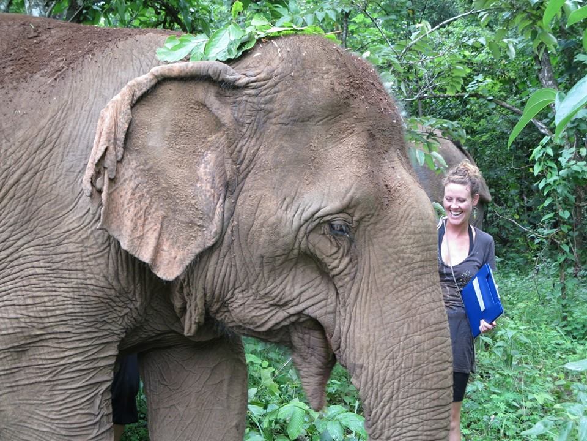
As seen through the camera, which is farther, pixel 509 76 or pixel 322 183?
pixel 509 76

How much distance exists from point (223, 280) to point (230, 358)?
771mm

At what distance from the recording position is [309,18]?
371 centimetres

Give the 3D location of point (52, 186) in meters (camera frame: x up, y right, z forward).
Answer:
(0.11, -0.75, 2.43)

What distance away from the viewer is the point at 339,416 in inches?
126

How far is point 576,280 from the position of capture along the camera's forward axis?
746cm

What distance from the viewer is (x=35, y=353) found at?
2438mm

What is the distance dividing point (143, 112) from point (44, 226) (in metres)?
0.47

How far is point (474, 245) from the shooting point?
160 inches

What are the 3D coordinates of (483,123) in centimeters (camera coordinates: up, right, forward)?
(130, 256, 1044)

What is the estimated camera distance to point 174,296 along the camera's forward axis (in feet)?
8.54

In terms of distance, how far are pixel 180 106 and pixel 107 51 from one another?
1.53 ft

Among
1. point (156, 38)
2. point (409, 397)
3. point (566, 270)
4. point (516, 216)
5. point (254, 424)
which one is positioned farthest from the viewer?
point (516, 216)

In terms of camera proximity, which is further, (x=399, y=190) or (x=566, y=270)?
(x=566, y=270)

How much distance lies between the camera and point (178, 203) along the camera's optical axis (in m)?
2.34

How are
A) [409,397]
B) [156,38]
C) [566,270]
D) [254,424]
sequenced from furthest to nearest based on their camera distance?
1. [566,270]
2. [254,424]
3. [156,38]
4. [409,397]

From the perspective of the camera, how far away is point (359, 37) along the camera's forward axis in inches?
326

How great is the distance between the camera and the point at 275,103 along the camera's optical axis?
2373mm

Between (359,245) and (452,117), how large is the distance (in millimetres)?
8892

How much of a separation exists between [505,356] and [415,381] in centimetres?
328

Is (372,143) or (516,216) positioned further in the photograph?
(516,216)

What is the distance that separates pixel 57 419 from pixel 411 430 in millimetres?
1127

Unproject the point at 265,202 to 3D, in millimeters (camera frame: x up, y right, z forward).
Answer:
(54, -86, 2342)
